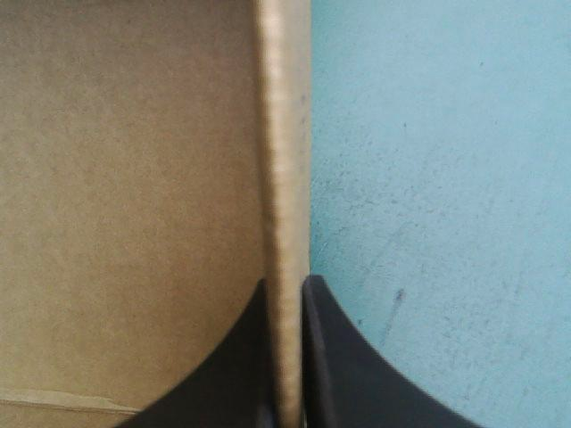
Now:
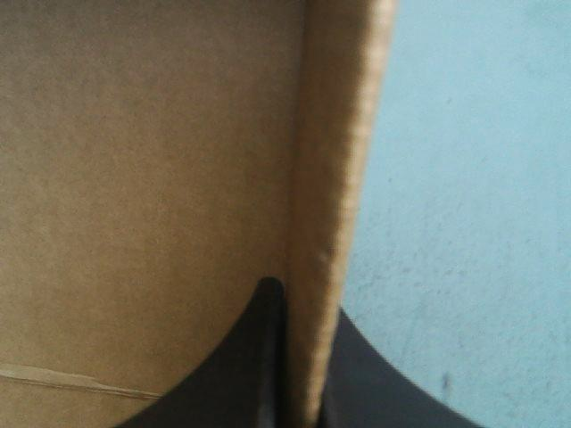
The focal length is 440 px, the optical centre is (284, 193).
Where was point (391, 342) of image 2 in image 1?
[364, 253]
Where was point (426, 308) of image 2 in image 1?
[403, 235]
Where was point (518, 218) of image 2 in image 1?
[511, 181]
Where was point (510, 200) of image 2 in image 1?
[509, 164]
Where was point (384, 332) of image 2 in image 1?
[361, 244]
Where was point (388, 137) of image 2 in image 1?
[413, 89]
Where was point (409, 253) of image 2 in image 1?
[401, 188]
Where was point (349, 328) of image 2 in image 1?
on the gripper
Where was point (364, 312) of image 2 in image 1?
[349, 225]
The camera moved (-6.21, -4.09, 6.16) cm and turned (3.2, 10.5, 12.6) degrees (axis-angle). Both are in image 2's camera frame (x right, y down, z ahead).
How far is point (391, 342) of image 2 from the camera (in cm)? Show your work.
In image 1: (364, 253)
Lens distortion: small
Without the rotation = (364, 253) rotated by (-3.2, -10.5, -12.6) degrees = (297, 267)
Parallax in x = 297 - 391 = -94 px
Pixels from centre = 297 - 284 = 13 px
Depth = (focal length * move right - pixels from centre * move ahead) / parallax = (440 * (-6.21) - 13 * 6.16) / (-94) = (-2732.4 - 80.08) / (-94) = -2812.48 / (-94) = 29.9 cm
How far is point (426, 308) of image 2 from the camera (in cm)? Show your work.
In image 1: (403, 235)
Lens distortion: small
Without the rotation = (403, 235) rotated by (-3.2, -10.5, -12.6) degrees = (329, 240)
Parallax in x = 329 - 426 = -97 px
Pixels from centre = 329 - 284 = 45 px
Depth = (focal length * move right - pixels from centre * move ahead) / parallax = (440 * (-6.21) - 45 * 6.16) / (-97) = (-2732.4 - 277.2) / (-97) = -3009.6 / (-97) = 31.0 cm
